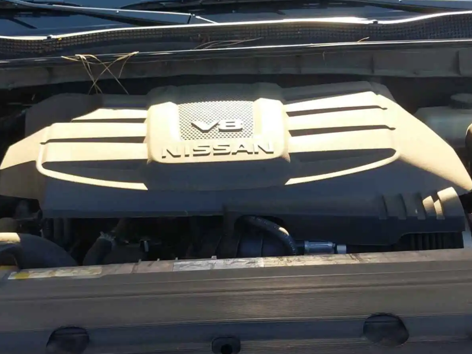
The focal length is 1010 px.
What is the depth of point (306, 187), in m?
1.458
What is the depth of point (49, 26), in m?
1.822
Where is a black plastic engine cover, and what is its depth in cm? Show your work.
Position in the image: (244, 158)
Endpoints: (11, 147), (466, 174)
Apparent span = √((466 − 11)² + (174 − 147)²) = 456 px
Physical span ≈ 67.1 cm
Distance from the camera = focal length × physical span ÷ apparent span = 1010 × 67.1 ÷ 456 = 148.6 cm
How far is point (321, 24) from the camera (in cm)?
173.9
